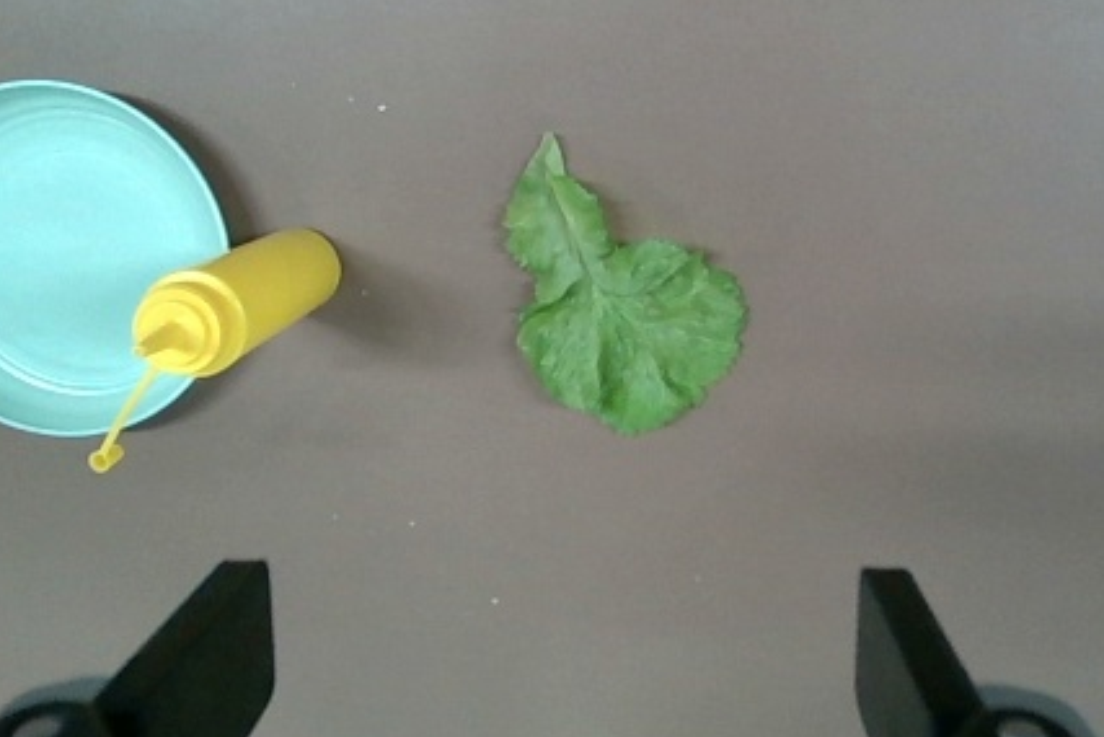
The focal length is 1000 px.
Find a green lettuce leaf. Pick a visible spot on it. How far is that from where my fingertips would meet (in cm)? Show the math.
Where the fingertips would meet: at (573, 591), depth ≈ 16.4 cm
Green lettuce leaf: at (629, 332), depth ≈ 55.4 cm
Forward = object depth - fingertip depth = 55.4 - 16.4 = 39.0 cm
Right of the fingertips ≈ 0.5 cm
Down from the fingertips ≈ -0.1 cm
Distance = √(forward² + right² + down²) = √(39.0² + 0.5² + (-0.1)²) = 39.0 cm
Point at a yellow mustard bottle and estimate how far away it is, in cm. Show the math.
Location: (205, 314)
Opposite edges: (219, 259), (255, 348)
Span in the image = √((255 - 219)² + (348 - 259)²) = 96 px
Physical span ≈ 4.3 cm
Depth = focal length × physical span / span in the image = 1000 × 4.3 / 96 = 44.8 cm
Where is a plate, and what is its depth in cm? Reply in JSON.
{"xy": [40, 202], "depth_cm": 56.2}
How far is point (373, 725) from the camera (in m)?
0.61
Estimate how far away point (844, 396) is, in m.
0.56
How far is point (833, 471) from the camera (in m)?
0.57
